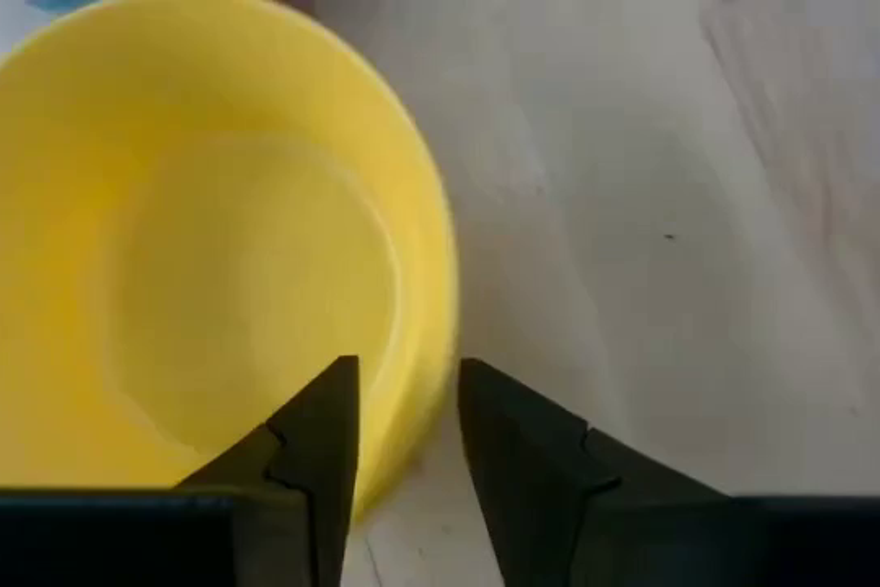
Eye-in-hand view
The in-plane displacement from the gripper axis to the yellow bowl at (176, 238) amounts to 6.2 centimeters to the left and 2.2 centimeters up.
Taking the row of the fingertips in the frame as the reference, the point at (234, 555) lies below it.
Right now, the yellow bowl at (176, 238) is 7.8 centimeters from the gripper tips.
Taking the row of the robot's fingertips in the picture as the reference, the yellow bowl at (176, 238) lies above it.
